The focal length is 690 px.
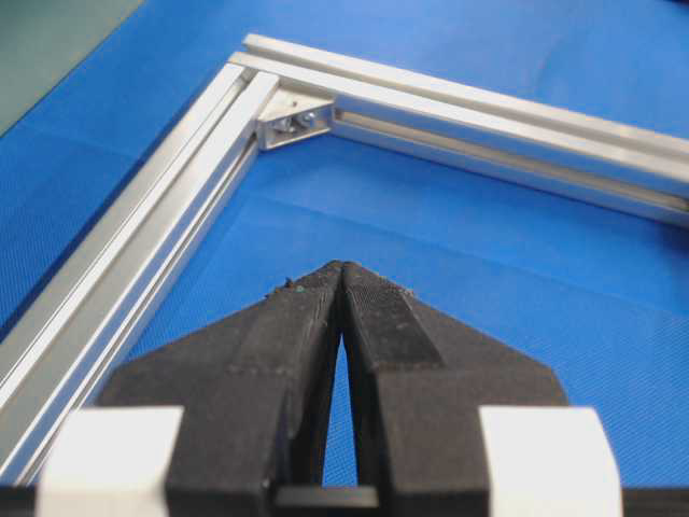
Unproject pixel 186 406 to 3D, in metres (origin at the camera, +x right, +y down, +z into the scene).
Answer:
(-0.015, 0.016, 0.070)

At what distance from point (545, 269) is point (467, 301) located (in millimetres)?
41

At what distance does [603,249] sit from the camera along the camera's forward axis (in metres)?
0.31

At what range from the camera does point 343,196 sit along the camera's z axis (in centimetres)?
32.7

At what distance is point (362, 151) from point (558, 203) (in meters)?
0.10

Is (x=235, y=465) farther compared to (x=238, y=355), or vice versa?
(x=238, y=355)

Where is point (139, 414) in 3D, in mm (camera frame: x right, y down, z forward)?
(-19, 16, 68)

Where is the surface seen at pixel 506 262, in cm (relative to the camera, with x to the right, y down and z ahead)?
(7.7, 0.4, 30.4)

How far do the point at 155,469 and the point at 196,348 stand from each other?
25 millimetres

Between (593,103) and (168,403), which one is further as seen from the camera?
(593,103)

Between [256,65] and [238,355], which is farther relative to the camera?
[256,65]

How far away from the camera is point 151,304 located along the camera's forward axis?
0.27 metres

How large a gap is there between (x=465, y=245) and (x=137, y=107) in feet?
0.62

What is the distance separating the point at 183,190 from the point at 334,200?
71mm

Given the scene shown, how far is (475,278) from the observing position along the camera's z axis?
0.30 meters

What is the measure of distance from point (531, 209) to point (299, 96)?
0.418 ft

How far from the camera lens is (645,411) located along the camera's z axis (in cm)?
25.8

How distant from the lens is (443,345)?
0.288ft

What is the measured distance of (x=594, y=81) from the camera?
0.40 meters

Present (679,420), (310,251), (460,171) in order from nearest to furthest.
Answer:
(679,420), (310,251), (460,171)

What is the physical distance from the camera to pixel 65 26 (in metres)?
0.41

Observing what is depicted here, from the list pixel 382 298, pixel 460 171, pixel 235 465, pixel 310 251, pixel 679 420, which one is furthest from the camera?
pixel 460 171

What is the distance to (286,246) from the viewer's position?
1.003 feet
